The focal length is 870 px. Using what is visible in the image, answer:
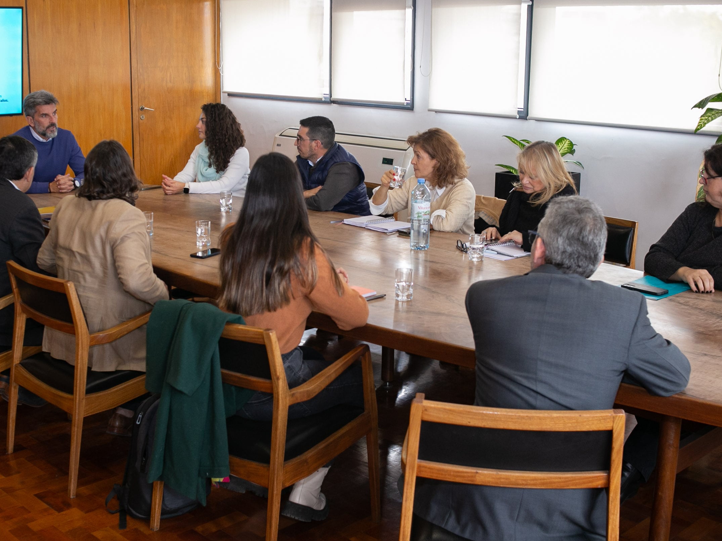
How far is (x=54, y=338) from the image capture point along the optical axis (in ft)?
11.3

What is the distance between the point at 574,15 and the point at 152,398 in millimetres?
4802

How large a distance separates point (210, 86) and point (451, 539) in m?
7.64

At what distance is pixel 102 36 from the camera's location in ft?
26.7

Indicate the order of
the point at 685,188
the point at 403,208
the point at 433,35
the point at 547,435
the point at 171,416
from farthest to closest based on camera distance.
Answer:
the point at 433,35 → the point at 685,188 → the point at 403,208 → the point at 171,416 → the point at 547,435

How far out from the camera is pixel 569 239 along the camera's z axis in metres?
2.31

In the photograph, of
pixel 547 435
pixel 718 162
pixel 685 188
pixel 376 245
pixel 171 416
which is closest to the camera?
pixel 547 435

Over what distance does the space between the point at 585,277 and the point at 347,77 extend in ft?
19.9

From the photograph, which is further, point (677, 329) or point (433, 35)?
point (433, 35)

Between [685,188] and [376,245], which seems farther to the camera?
[685,188]

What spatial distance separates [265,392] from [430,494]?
72 cm

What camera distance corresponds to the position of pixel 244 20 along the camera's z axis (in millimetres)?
8864

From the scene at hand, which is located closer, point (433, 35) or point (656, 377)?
point (656, 377)

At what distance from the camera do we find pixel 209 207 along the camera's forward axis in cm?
510

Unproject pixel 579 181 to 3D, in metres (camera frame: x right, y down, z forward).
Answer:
(1.63, -0.67, 6.59)

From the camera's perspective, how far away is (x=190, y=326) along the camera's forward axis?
2.66 meters

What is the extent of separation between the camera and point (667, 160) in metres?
6.19

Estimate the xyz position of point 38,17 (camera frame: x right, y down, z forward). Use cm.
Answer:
(-289, -227, 763)

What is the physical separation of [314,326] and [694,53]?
13.3ft

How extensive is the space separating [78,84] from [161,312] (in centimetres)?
596

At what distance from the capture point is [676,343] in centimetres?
277

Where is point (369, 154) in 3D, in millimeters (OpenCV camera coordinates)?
(74, -1054, 7866)

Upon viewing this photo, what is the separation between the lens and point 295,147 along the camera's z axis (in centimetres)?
795
